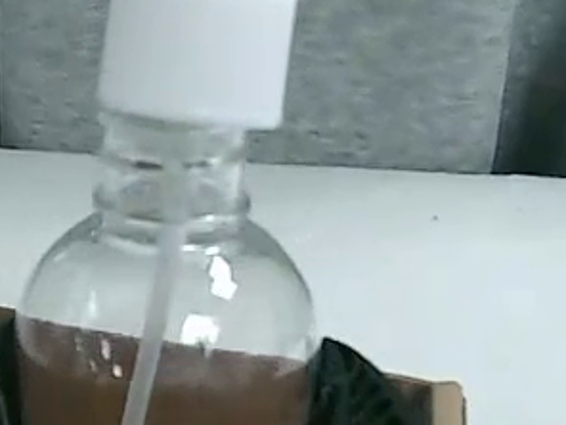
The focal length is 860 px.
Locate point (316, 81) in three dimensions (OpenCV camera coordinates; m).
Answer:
(0.011, -0.043, 0.292)

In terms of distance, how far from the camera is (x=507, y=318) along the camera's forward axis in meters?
0.266

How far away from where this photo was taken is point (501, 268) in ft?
0.943

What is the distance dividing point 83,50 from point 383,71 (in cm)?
10.1

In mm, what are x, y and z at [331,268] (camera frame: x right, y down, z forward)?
(16, 18, 285)

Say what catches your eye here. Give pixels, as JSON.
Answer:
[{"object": "clear bottle", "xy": [171, 357]}]

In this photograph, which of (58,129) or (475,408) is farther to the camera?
(58,129)

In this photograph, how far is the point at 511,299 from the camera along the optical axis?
275mm

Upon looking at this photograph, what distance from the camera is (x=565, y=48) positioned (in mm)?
298

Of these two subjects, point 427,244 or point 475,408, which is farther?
point 427,244

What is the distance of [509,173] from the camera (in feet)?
1.092

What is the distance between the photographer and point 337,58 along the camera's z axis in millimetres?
287

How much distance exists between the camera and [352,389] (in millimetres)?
123

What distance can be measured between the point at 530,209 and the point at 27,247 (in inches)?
6.91

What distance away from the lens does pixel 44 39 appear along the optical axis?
29.5 centimetres

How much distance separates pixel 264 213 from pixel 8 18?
113 millimetres

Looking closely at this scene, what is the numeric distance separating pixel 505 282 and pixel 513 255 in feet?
0.050
